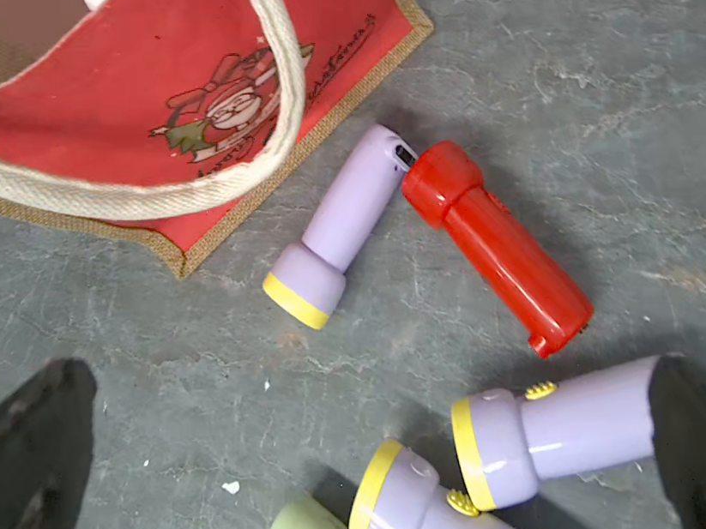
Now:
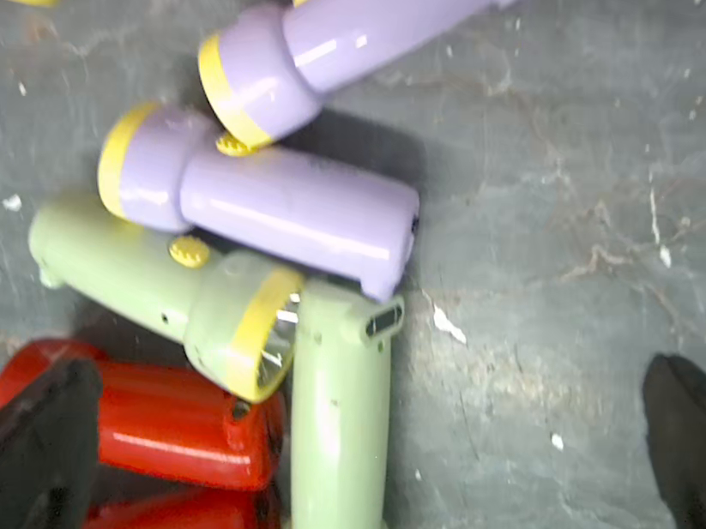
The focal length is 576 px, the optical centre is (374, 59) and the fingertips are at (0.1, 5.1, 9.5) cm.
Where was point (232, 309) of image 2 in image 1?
out of view
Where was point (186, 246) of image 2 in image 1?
out of view
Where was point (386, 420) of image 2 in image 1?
out of view
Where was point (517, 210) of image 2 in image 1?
out of view
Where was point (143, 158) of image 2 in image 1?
[394, 497]
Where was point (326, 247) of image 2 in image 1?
out of view
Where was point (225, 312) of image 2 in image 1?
out of view
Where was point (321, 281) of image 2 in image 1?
out of view
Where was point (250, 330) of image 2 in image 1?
out of view
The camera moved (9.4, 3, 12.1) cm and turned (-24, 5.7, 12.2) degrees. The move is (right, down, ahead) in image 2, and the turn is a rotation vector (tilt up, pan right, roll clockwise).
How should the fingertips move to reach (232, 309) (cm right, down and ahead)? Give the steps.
Same point in image 1: out of view, so can't triangulate
Depth ~ 21.1 cm
Right of the camera ~ -5.2 cm
Down from the camera ~ 8.5 cm
Offset = (right, down, depth) - fingertips = (-5.2, 8.5, 21.1) - (0.1, 5.1, 9.5) = (-5.3, 3.4, 11.6) cm
Between the fingers? no
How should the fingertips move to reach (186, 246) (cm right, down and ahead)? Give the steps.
Same point in image 1: out of view, so can't triangulate
Depth ~ 23.2 cm
Right of the camera ~ -7.6 cm
Down from the camera ~ 7.0 cm
Offset = (right, down, depth) - fingertips = (-7.6, 7.0, 23.2) - (0.1, 5.1, 9.5) = (-7.7, 1.9, 13.7) cm
Between the fingers? no
